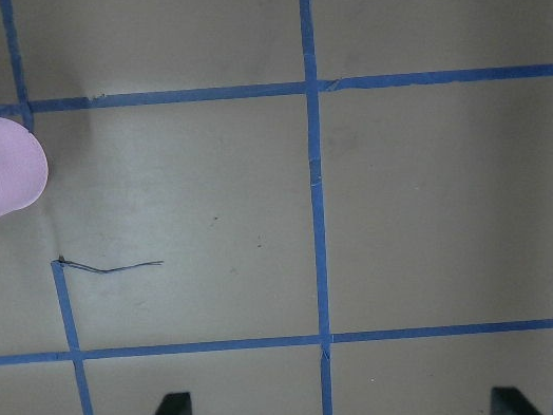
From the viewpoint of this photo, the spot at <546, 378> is 48cm away.
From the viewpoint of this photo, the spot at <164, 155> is 44cm away.
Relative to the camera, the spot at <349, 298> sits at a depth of 47cm.
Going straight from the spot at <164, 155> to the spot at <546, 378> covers 43cm.
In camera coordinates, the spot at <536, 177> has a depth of 43cm.
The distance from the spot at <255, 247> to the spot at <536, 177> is 26cm.
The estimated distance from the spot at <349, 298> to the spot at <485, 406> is 19cm.
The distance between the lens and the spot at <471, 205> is 44cm.
